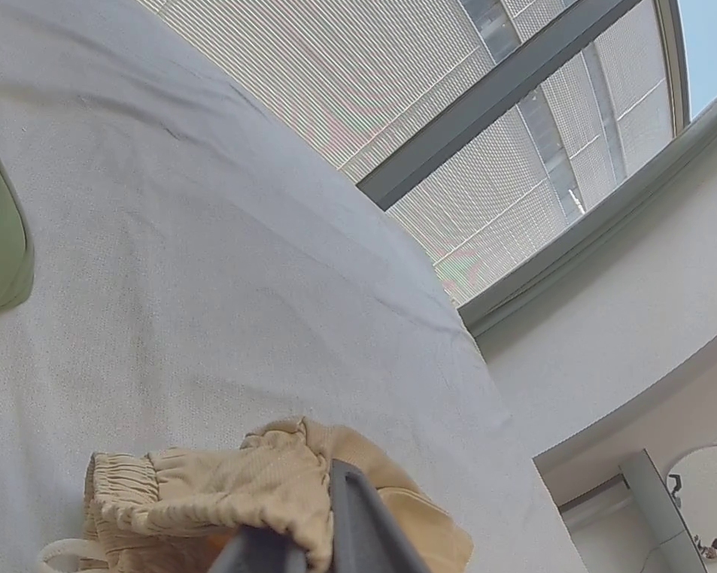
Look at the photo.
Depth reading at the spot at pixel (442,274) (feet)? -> Around 6.5ft
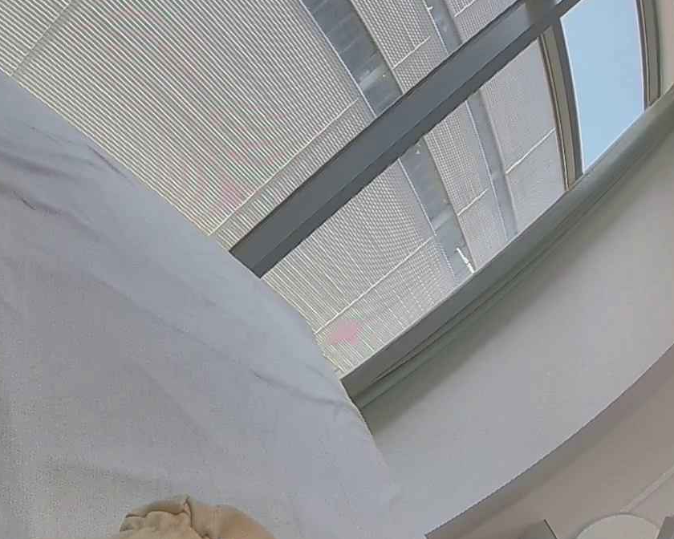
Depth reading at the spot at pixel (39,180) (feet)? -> Around 1.7ft
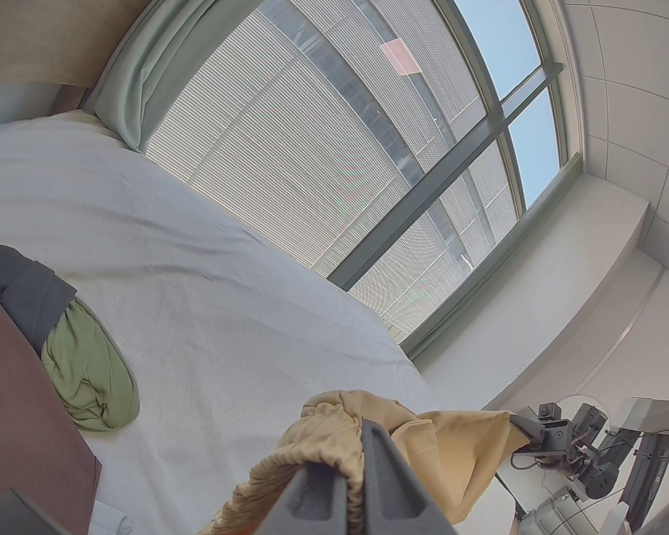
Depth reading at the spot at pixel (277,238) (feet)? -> Around 4.4ft
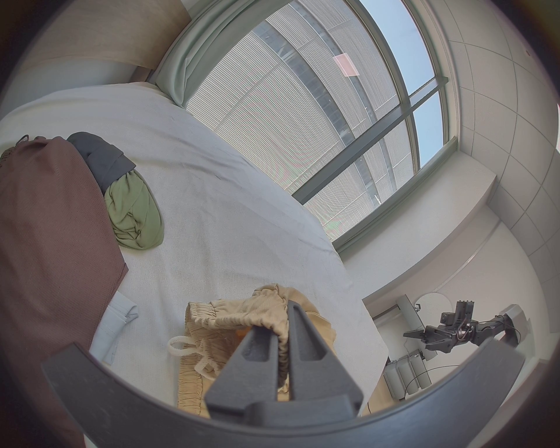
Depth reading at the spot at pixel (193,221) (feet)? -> Around 1.0ft
